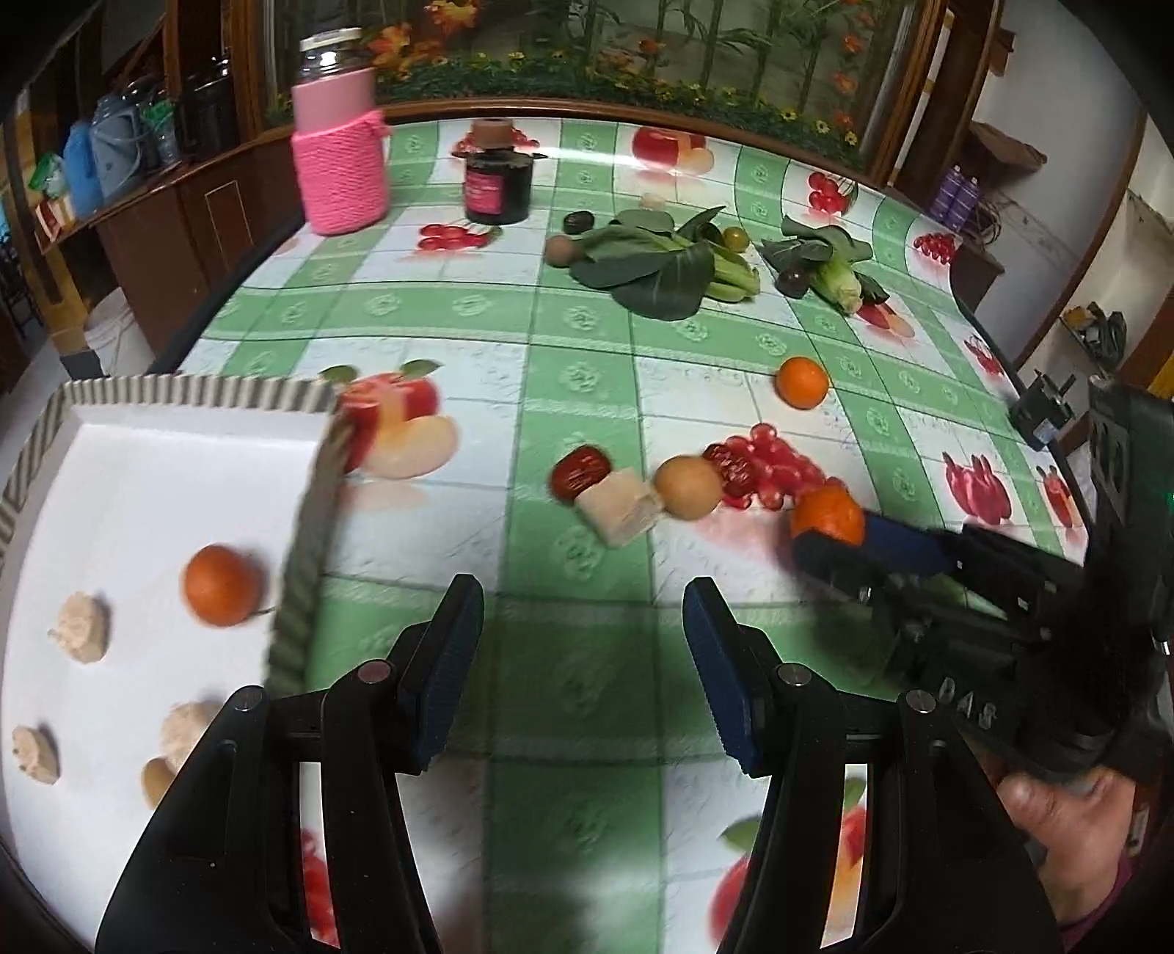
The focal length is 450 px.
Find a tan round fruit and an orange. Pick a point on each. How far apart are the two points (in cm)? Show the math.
Tan round fruit: at (687, 485), depth ~ 17.5 cm
Orange: at (800, 382), depth ~ 22.7 cm
Gap across the image ~ 9.8 cm
Depth gap = 22.7 - 17.5 = 5.2 cm
Distance = sqrt(gap across the image**2 + depth gap**2) = sqrt(9.8**2 + 5.2**2) = 11.1 cm
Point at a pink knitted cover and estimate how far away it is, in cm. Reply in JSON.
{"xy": [336, 164], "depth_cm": 25.0}
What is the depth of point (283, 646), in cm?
11.6
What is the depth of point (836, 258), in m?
0.310
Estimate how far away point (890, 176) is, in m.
0.899
